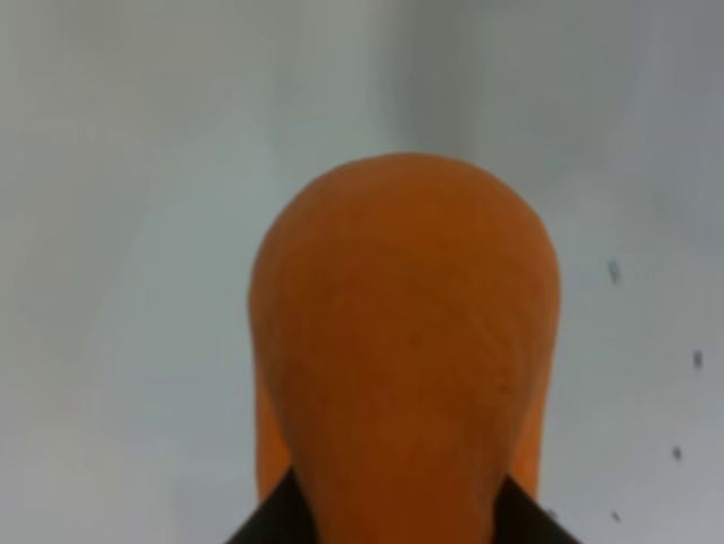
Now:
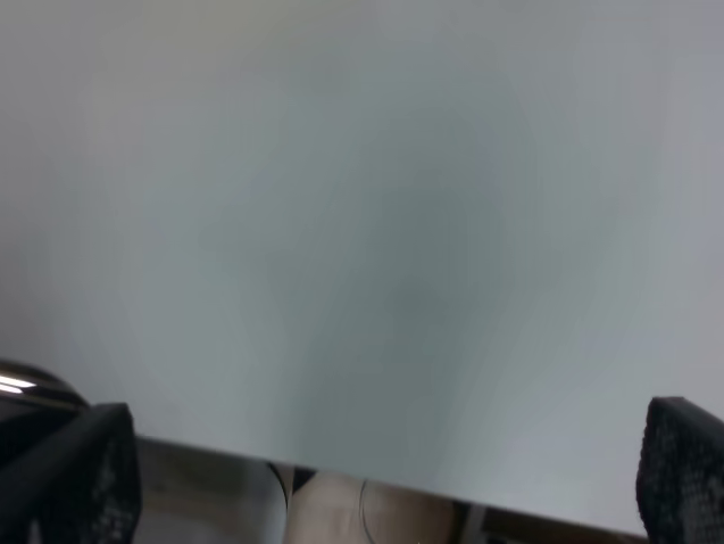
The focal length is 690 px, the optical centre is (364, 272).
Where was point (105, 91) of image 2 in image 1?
out of view
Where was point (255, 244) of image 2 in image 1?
out of view
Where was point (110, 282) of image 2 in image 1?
out of view
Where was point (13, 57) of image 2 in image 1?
out of view
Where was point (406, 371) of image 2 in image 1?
out of view
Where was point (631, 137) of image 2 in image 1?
out of view
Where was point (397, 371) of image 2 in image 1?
out of view
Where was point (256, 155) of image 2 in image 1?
out of view
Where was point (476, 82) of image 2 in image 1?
out of view
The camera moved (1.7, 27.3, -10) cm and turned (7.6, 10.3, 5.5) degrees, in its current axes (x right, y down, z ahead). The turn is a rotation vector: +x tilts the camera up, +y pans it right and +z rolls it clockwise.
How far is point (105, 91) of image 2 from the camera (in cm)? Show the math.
Same point in image 1: out of view, so can't triangulate
Depth by eye ≈ 34.3 cm
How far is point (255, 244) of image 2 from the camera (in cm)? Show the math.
Same point in image 1: out of view, so can't triangulate
Depth by eye ≈ 34.8 cm
